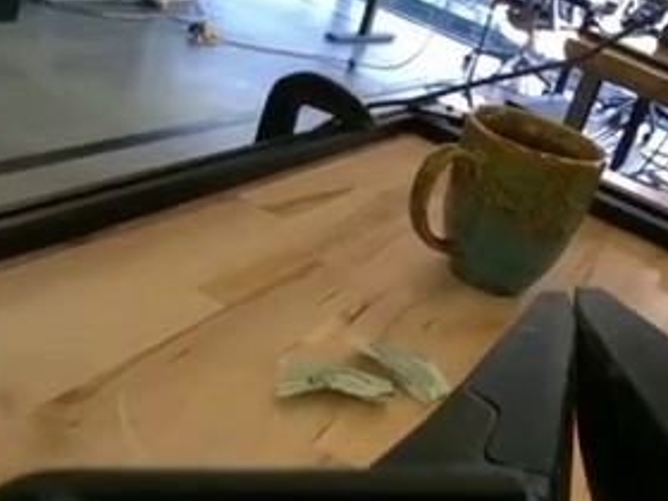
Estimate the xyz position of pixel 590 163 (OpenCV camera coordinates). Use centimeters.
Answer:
(16.9, -5.7, 49.0)

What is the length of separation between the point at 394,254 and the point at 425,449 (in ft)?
1.604

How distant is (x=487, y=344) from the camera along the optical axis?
0.475m

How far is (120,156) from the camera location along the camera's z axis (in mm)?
2794

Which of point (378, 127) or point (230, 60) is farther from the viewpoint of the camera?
point (230, 60)

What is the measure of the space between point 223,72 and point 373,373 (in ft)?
11.880

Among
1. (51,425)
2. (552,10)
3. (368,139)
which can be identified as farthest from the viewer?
(552,10)

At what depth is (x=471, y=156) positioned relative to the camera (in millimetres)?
497

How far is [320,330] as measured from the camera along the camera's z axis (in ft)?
1.468

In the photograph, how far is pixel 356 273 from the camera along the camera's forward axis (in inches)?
20.34

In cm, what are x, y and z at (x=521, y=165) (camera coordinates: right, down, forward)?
(11.9, -5.4, 48.0)

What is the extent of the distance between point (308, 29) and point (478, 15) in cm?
103.8

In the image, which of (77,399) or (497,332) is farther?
(497,332)

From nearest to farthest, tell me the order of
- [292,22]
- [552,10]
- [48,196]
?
[48,196] < [552,10] < [292,22]

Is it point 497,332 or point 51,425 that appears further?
point 497,332

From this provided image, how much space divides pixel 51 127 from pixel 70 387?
8.711 ft

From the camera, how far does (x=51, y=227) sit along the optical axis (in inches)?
18.12

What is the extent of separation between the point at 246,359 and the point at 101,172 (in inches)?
92.82

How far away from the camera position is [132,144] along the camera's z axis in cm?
289.9

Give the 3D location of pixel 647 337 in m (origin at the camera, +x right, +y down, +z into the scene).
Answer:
(0.035, 0.010, 0.082)

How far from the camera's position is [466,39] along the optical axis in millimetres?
4375

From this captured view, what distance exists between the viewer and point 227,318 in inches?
17.18

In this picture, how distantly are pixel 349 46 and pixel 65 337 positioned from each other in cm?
433.2
